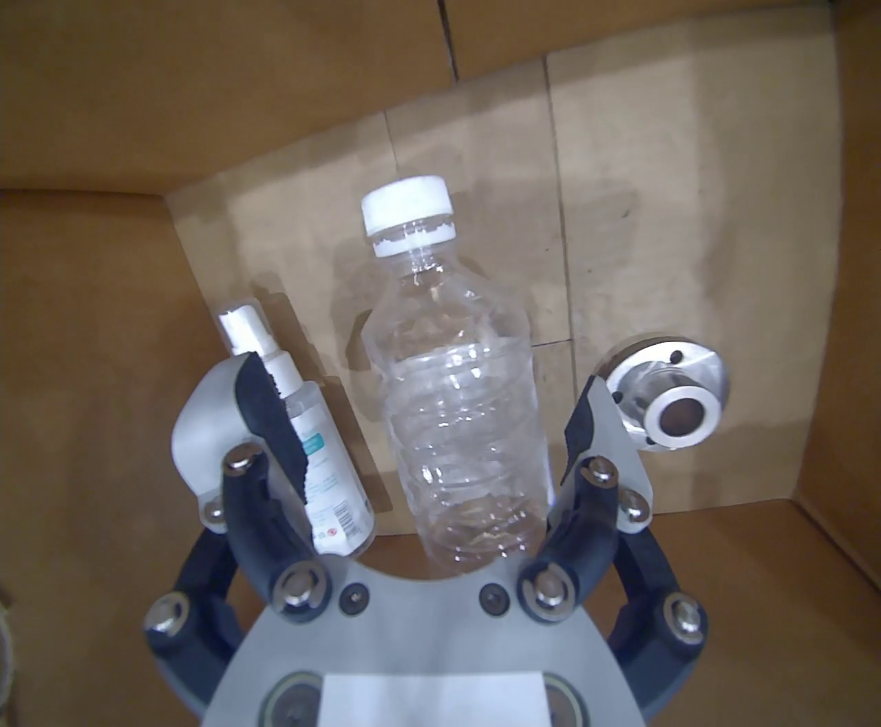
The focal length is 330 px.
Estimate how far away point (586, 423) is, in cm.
10.4
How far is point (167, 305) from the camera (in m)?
0.194
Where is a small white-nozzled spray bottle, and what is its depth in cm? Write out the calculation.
Location: (323, 469)
Edge pixels: (249, 305), (354, 552)
Size in the image = sqrt((354 - 249)**2 + (552 - 305)**2) = 268 px
True size ~ 17.6 cm
Distance from the camera = focal length * true size / size in the image = 330 * 17.6 / 268 = 21.7 cm
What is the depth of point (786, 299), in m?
0.160
